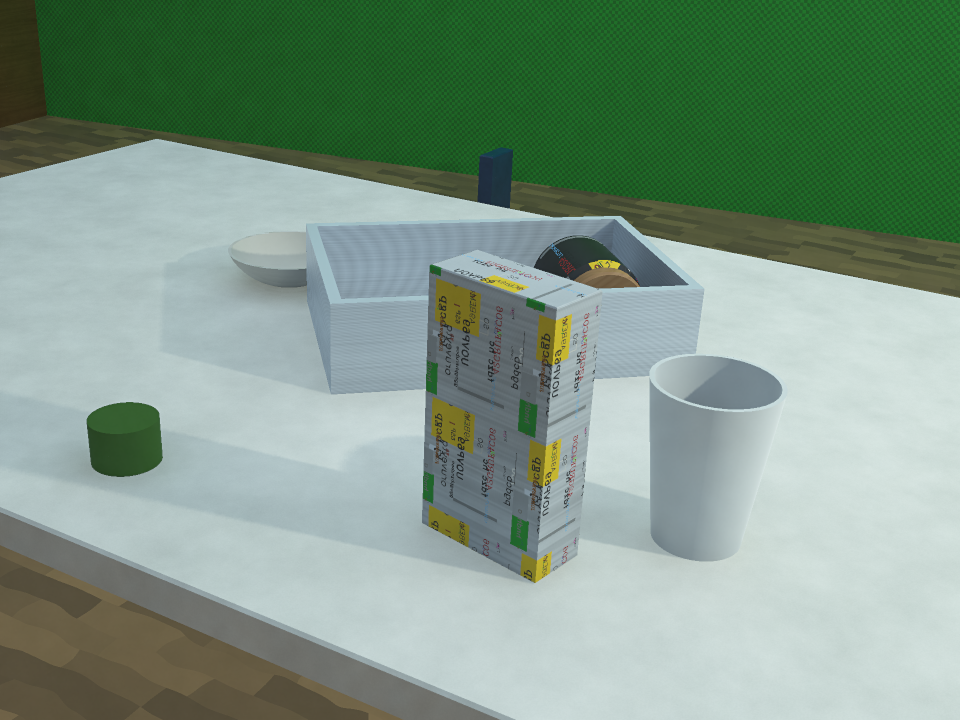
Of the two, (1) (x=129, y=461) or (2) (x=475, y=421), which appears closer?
(2) (x=475, y=421)

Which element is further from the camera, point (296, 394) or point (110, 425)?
point (296, 394)

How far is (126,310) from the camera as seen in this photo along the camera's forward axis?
1.008m

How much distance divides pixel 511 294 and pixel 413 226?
0.444m

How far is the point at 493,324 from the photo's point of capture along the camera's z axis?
619mm

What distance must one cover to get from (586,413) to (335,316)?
10.73 inches

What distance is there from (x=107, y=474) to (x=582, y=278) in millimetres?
402

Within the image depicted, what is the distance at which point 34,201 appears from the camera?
1.294 meters

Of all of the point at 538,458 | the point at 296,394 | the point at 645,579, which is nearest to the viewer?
the point at 538,458

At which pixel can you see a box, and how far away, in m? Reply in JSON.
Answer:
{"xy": [508, 409], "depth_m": 0.630}

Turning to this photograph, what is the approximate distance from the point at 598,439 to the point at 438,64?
3.436 m

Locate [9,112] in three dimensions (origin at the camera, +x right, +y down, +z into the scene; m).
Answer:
(-1.888, -0.993, 4.539)

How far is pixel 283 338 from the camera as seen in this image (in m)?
0.967

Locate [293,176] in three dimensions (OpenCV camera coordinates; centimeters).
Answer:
(-23.8, -23.4, 144.3)

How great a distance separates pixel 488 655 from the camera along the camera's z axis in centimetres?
59.6

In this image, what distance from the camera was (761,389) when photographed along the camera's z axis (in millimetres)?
688

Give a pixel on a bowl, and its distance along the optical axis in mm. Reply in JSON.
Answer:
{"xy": [273, 256], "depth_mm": 1129}

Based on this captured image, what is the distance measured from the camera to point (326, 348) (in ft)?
2.913

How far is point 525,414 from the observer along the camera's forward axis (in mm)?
623
